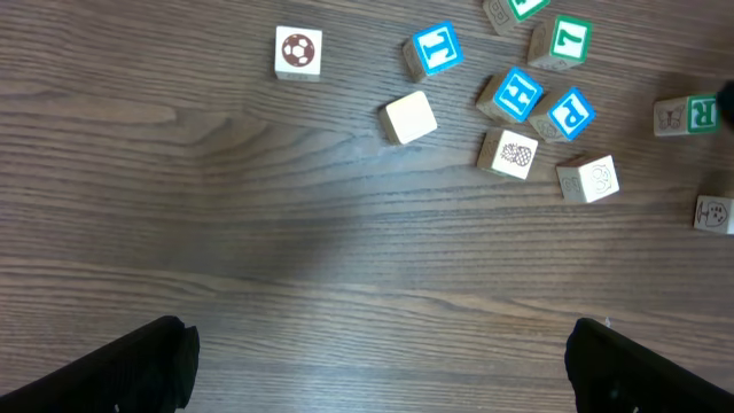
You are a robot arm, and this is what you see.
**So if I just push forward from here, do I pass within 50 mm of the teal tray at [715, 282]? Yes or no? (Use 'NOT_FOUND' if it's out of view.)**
NOT_FOUND

**Do you have the soccer-ball block in sight? Yes or no?**
yes

**Along the approach vector, what's the offset from the TCP to the plain block? (Use 'NOT_FOUND' if it's out of view.)**
approx. 195 mm

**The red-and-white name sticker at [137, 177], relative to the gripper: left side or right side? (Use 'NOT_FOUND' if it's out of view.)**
NOT_FOUND

**Can you see if the blue-faced blocks at [517, 94] is left of the fingertips? Yes or no? (Use 'NOT_FOUND' if it's out of view.)**
no

